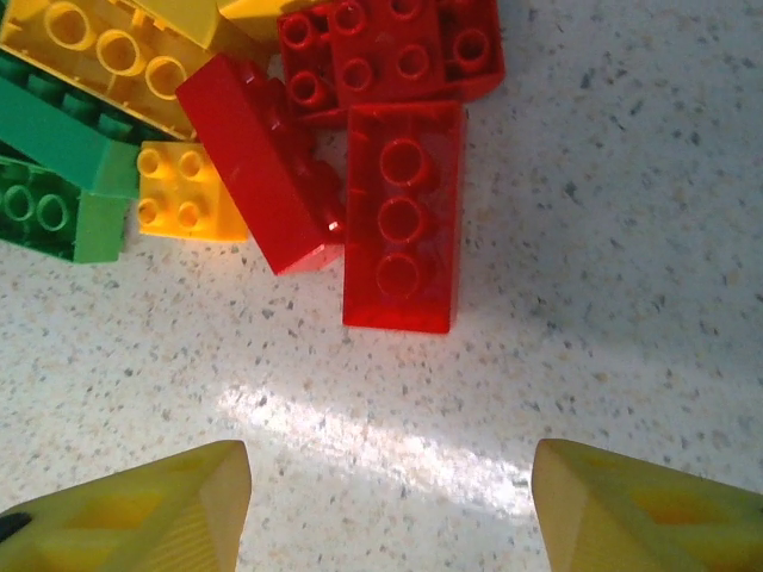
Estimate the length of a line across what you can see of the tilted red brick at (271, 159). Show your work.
Real span ≈ 3.0 cm
Endpoints: (226, 185), (309, 139)
Apparent span = √((309 - 226)² + (185 - 139)²) = 95 px
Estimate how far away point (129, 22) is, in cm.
14.8
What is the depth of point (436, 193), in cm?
13.0
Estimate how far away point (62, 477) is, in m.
0.208
